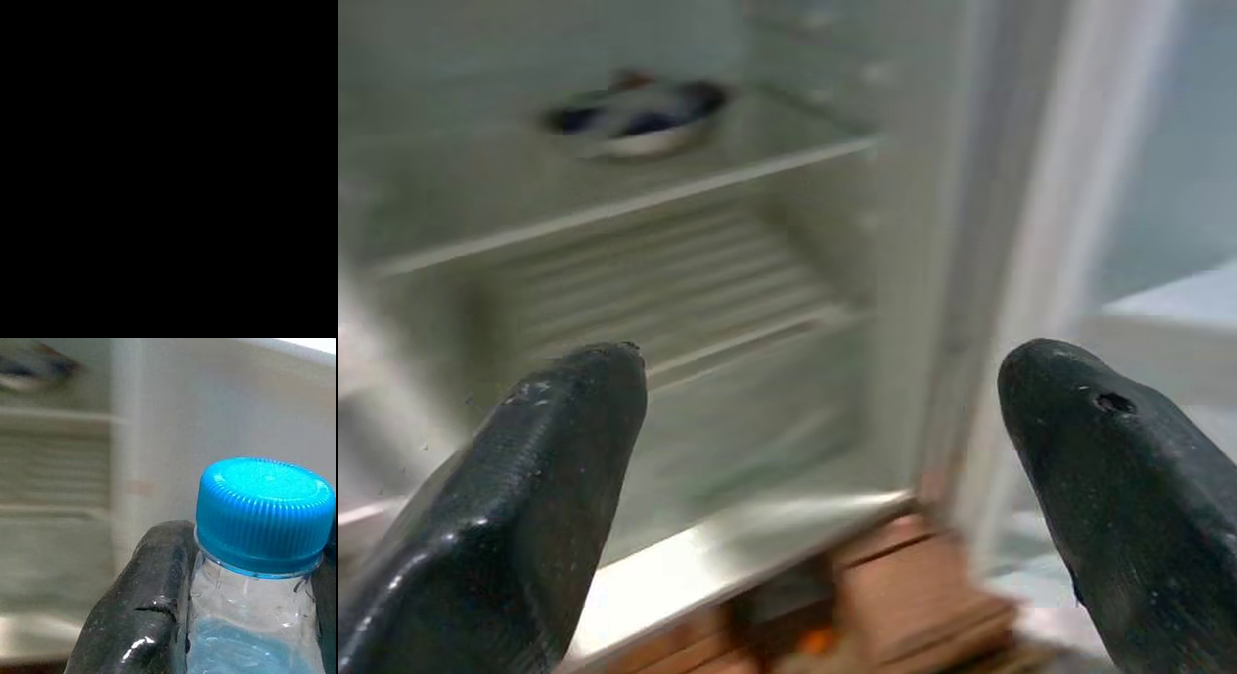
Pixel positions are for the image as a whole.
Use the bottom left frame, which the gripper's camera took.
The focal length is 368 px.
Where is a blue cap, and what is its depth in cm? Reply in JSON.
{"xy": [266, 513], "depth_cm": 6.7}
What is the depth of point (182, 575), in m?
0.069
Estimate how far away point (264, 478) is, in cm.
7.7
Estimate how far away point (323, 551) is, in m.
0.078
